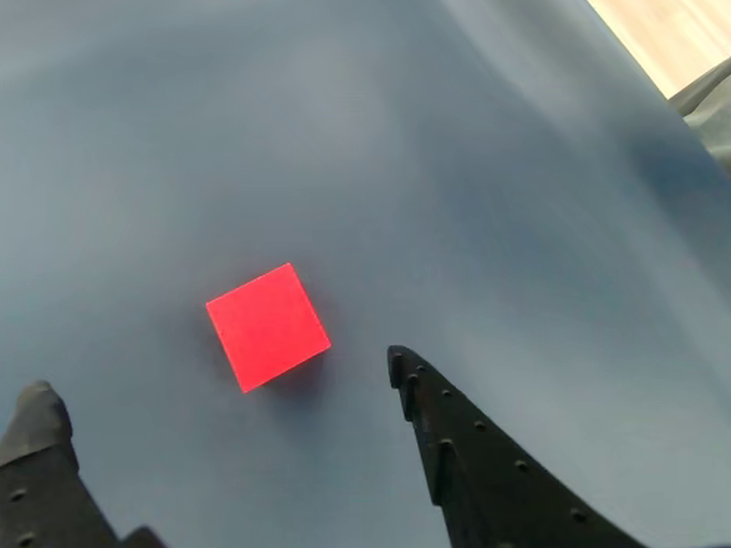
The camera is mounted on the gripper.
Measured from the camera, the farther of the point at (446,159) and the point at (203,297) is the point at (446,159).
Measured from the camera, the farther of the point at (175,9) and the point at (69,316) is the point at (175,9).
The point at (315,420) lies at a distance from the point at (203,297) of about 8.8 cm.
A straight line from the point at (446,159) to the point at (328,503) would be 19.6 cm long.
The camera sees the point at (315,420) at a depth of 18.9 cm.
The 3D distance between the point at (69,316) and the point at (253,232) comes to 10.8 cm.
